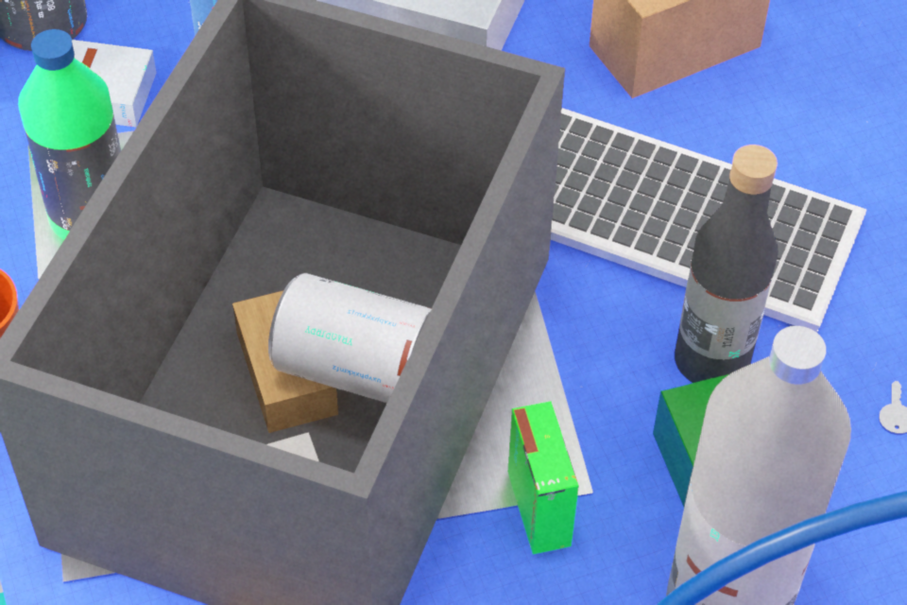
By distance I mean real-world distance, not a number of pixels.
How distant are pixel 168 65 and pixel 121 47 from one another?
0.048 meters

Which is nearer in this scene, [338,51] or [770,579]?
[770,579]

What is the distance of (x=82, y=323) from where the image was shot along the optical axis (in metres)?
1.235

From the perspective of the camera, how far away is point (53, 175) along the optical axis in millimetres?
1414

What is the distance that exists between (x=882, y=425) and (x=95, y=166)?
2.085 feet

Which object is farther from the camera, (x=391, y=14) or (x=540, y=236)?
(x=391, y=14)

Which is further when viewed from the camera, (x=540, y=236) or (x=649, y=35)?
(x=649, y=35)

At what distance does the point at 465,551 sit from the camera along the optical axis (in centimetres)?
131.7

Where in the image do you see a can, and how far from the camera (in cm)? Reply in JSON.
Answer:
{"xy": [343, 336], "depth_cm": 129.0}

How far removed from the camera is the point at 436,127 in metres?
1.378

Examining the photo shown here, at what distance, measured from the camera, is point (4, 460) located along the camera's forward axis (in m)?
1.358

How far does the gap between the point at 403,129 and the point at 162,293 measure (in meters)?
0.221

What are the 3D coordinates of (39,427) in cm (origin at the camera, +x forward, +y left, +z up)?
(116.6, 26.5, -8.0)

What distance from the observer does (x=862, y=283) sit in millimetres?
1469

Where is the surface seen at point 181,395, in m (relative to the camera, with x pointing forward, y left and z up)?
(1.388, 0.207, -0.071)

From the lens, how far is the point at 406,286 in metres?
1.453

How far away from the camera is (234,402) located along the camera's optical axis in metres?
1.385

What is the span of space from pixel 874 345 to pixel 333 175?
450mm
